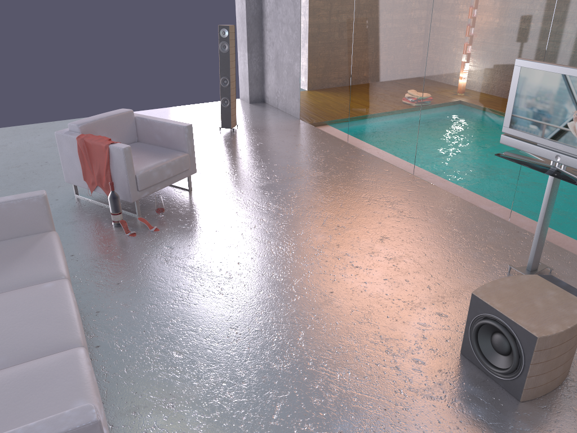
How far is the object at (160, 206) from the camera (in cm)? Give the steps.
Edges: (158, 194), (160, 216)
Actual size ≈ 21.6 cm
Size in the image = √((160 - 158)² + (216 - 194)²) = 22 px
Focal length ≈ 500 px
Depth = focal length × actual size / size in the image = 500 × 21.6 / 22 = 490.9 cm
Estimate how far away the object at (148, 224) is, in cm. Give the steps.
Edges: (138, 217), (158, 231)
Actual size ≈ 22.9 cm
Size in the image = √((158 - 138)² + (231 - 217)²) = 24 px
Depth = focal length × actual size / size in the image = 500 × 22.9 / 24 = 477.1 cm
